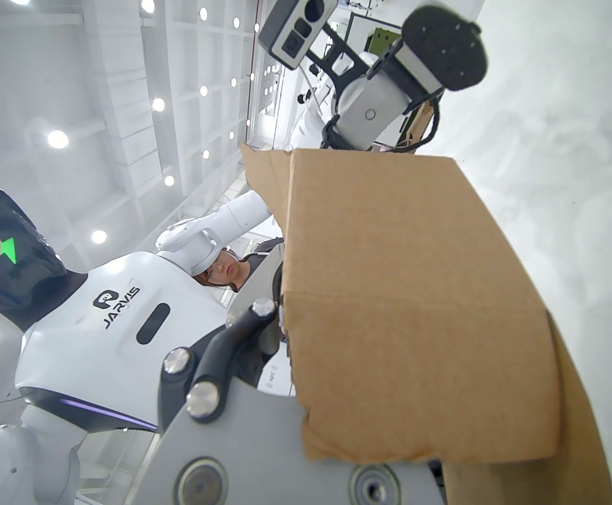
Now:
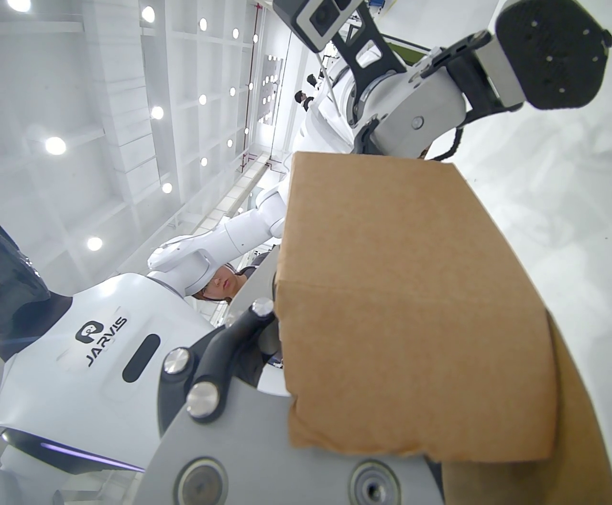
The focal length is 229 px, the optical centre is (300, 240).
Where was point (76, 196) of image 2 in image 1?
[80, 189]
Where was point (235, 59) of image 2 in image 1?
[235, 49]
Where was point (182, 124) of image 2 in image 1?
[184, 116]
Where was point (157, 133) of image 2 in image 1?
[158, 125]
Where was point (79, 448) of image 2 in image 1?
[96, 404]
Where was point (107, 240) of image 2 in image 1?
[112, 234]
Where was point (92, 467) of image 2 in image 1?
[108, 425]
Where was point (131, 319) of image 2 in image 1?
[144, 289]
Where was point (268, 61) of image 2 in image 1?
hidden
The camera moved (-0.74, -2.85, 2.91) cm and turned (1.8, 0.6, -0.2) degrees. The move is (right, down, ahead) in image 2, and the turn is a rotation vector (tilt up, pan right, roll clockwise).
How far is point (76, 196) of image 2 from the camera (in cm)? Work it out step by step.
In image 1: (80, 189)
Lens distortion: too large to triangulate
Depth by eye ≈ 359.9 cm
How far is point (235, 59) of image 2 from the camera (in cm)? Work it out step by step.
In image 1: (235, 49)
Lens distortion: too large to triangulate
Depth by eye ≈ 566.3 cm
